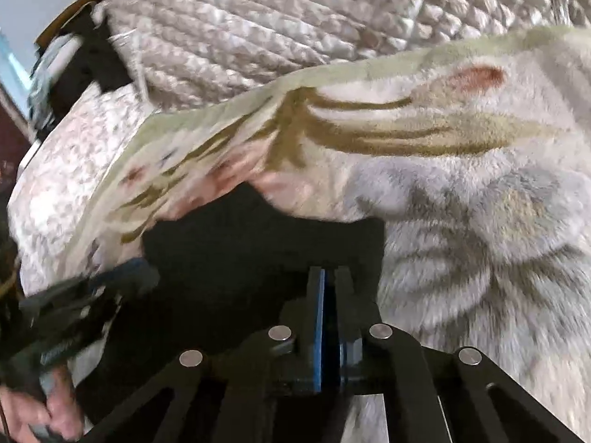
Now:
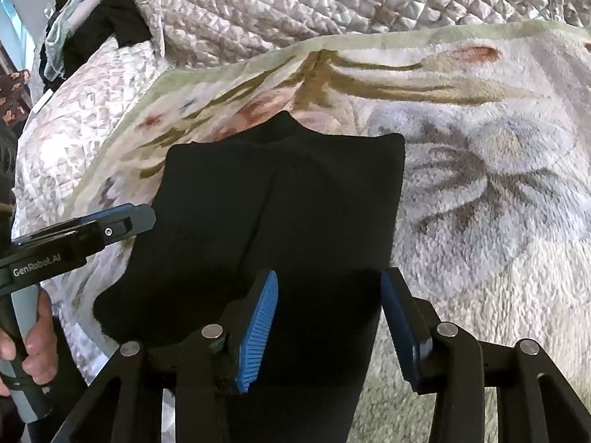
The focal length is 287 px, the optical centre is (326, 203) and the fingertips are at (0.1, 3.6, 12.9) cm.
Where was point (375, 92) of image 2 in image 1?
[356, 142]
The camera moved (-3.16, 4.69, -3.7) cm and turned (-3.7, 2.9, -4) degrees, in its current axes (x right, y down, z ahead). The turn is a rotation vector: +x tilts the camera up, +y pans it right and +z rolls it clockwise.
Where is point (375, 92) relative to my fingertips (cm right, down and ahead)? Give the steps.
Same point in image 1: (356, 142)
Lens distortion: too large to triangulate
Depth by eye ≈ 26.5 cm
Right of the camera ≈ 4.8 cm
Down from the camera ≈ -11.0 cm
Offset = (right, down, depth) - fingertips = (4.8, -11.0, 26.5) - (0.1, 3.6, 12.9) = (4.7, -14.6, 13.6) cm
Is that point where the fingertips would close? no
